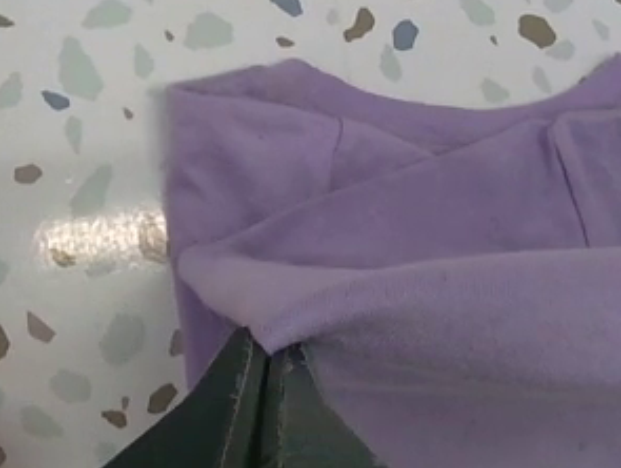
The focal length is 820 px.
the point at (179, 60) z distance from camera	343 mm
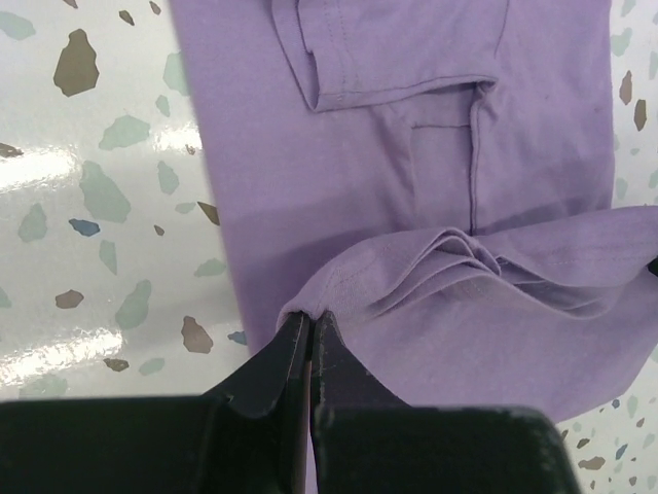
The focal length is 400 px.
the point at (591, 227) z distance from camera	189 mm
